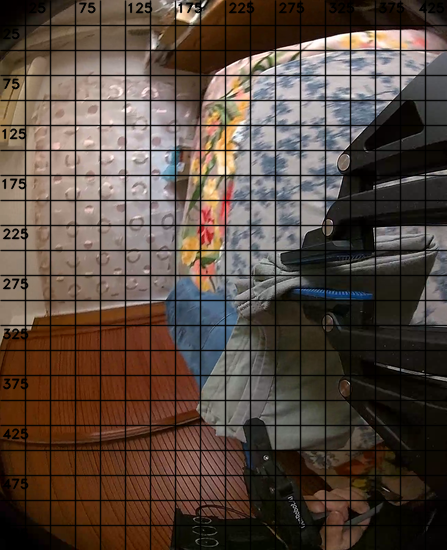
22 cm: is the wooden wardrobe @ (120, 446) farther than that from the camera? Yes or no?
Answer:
yes
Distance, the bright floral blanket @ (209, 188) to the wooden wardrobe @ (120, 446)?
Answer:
119.8 cm
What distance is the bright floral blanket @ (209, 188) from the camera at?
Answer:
99.0 cm
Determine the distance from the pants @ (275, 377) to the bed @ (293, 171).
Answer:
27.0 cm
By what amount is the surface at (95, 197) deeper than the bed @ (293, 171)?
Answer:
115.5 cm
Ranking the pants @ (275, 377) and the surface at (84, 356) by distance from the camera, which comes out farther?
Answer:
the surface at (84, 356)
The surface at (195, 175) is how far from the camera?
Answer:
112.5 cm
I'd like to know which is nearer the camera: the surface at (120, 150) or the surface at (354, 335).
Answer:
the surface at (354, 335)
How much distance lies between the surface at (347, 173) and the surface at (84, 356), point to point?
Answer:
121.2 cm
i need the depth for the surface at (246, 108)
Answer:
69.6 cm
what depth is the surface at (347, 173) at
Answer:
6.6 cm
